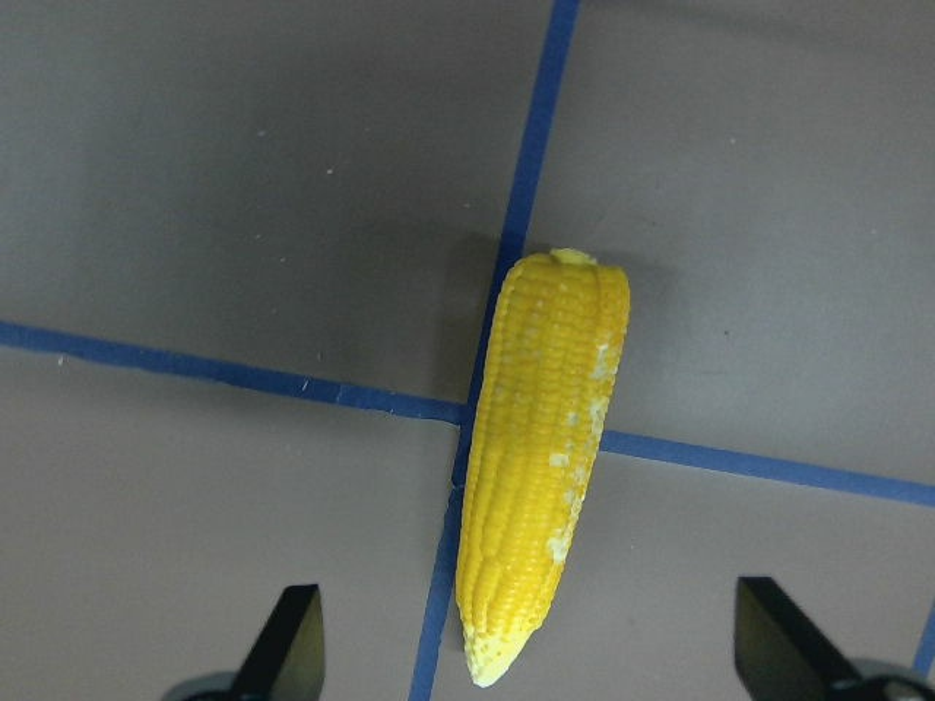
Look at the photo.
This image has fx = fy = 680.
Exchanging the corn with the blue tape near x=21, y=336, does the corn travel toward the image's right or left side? Left
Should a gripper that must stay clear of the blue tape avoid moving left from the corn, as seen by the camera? Yes
